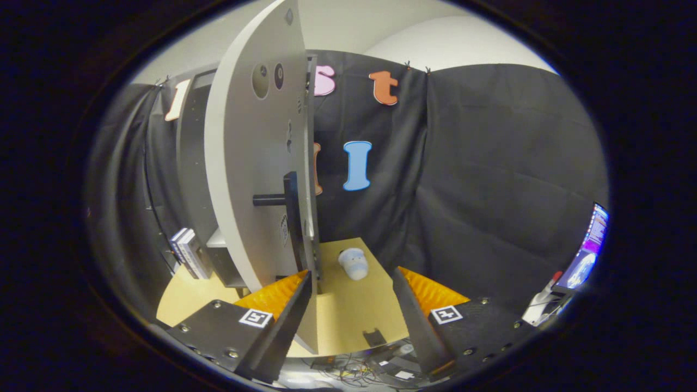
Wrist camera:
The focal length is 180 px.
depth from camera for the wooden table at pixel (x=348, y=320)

473 mm

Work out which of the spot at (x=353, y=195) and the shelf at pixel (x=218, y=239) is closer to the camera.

the shelf at pixel (x=218, y=239)

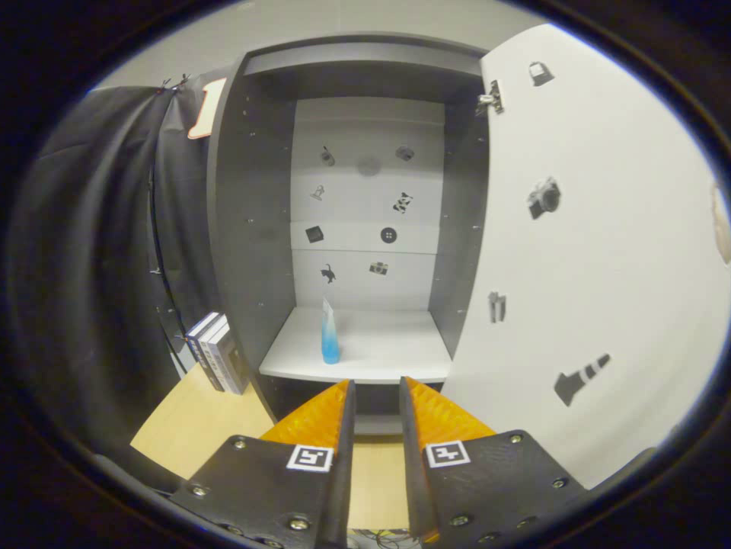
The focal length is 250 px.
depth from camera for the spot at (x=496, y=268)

267 mm

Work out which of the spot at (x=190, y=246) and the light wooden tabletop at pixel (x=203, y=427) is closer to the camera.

the light wooden tabletop at pixel (x=203, y=427)

